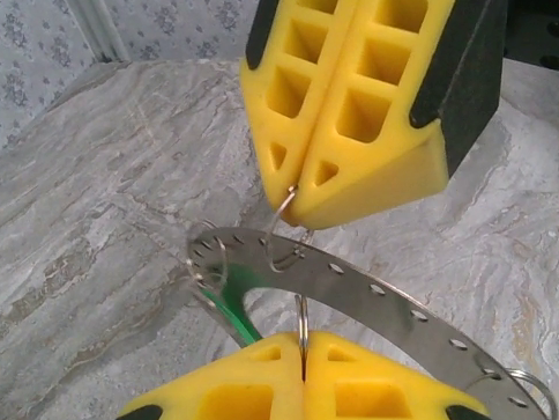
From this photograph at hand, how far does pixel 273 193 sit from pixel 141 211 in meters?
0.395

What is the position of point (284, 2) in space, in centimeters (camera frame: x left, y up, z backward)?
(-0.1, 4.7, -10.2)

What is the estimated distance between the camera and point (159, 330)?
0.369 meters

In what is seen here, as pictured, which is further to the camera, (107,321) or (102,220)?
(102,220)

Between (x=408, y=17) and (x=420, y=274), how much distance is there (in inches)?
11.37

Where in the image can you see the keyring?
(382,300)

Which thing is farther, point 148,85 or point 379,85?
point 148,85

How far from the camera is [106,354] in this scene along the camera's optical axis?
1.193 ft

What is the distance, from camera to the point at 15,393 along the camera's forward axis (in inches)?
13.99

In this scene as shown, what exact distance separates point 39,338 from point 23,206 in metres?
0.197

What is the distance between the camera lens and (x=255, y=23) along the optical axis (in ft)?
0.348

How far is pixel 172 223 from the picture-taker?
17.85 inches

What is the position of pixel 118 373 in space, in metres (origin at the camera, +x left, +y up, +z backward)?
(0.121, -0.123, -0.350)

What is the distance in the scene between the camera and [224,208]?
1.489ft

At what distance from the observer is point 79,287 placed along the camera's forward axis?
0.419m

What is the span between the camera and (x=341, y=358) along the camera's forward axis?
0.081m

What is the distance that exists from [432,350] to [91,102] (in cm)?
67.2
